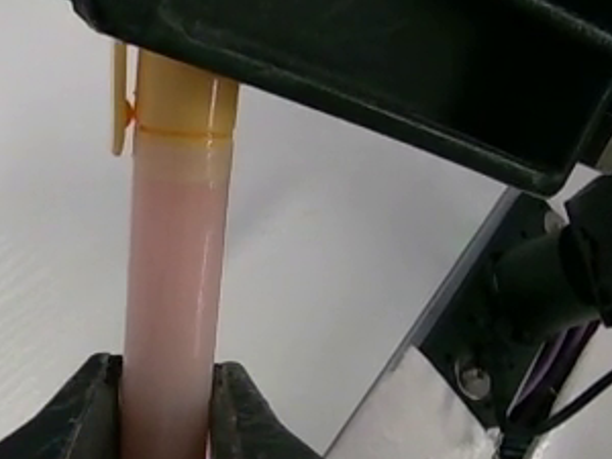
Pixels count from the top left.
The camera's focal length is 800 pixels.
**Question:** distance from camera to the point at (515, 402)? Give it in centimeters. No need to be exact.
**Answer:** 53 cm

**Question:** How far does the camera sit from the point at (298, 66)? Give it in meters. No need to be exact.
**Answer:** 0.11 m

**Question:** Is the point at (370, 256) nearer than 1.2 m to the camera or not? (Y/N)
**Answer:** Y

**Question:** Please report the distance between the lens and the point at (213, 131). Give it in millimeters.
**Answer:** 115 mm

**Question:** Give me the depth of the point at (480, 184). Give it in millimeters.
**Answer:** 601 mm

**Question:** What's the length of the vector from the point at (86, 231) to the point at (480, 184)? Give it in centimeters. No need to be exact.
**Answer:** 32 cm

